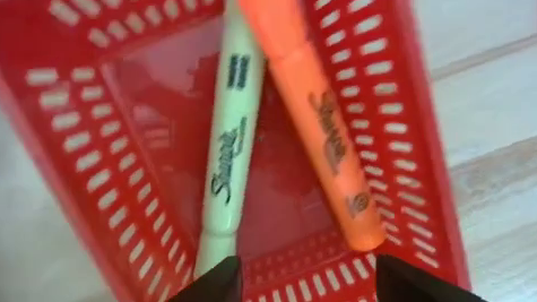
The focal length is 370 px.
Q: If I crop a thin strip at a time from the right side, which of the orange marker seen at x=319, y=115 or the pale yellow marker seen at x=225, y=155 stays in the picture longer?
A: the pale yellow marker
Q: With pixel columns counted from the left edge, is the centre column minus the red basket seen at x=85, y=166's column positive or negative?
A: positive
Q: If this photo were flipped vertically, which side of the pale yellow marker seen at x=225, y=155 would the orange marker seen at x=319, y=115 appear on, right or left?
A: right
